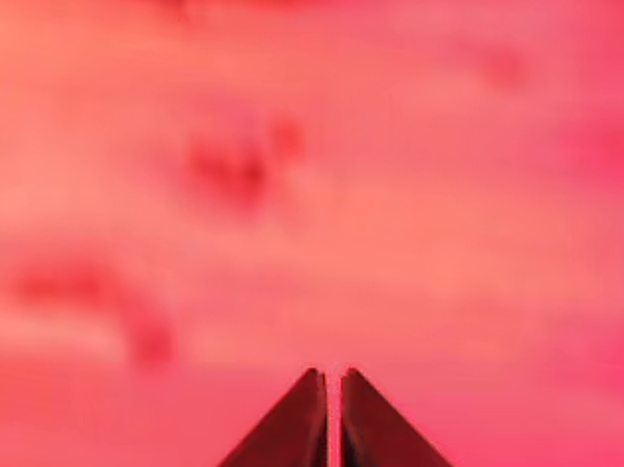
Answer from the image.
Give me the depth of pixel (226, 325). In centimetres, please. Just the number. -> 28.4
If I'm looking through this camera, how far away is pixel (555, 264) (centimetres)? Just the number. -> 30.0
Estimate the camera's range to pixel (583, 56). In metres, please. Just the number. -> 0.391
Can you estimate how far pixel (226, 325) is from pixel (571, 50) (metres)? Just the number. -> 0.210
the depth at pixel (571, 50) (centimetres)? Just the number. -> 39.4
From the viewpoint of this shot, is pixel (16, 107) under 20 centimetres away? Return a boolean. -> False
